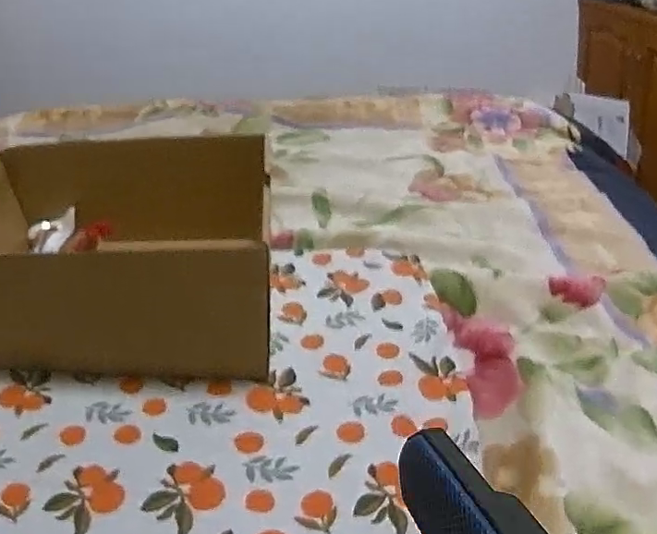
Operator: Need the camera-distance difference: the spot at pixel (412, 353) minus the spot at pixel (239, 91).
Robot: around -139.5 centimetres
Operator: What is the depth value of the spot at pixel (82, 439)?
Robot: around 37.8 centimetres
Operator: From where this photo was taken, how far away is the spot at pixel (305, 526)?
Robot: around 33.7 centimetres
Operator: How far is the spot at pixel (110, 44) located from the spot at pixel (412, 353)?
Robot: around 170.1 centimetres
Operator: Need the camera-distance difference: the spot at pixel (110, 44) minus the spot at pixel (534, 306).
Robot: around 115.9 centimetres
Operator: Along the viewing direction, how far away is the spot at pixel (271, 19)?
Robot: around 176.1 centimetres
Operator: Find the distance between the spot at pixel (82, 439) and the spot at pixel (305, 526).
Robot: around 17.7 centimetres
